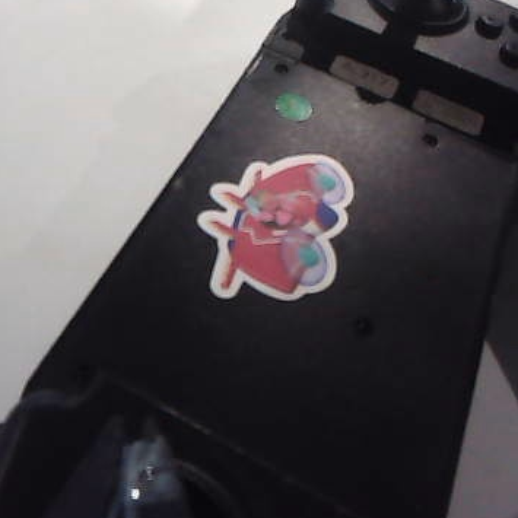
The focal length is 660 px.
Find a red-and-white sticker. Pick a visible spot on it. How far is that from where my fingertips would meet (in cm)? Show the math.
Where the fingertips would meet: at (130, 445), depth: about 9.5 cm
Red-and-white sticker: at (277, 222), depth: about 15.7 cm
Forward = object depth - fingertip depth = 15.7 - 9.5 = 6.2 cm
Right of the fingertips: about 2.9 cm
Down from the fingertips: about -2.8 cm
Distance = sqrt(forward^2 + right^2 + down^2) = sqrt(6.2^2 + 2.9^2 + (-2.8)^2) = 7.4 cm
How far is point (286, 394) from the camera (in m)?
0.129
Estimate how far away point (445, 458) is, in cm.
12.9
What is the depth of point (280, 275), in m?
0.147
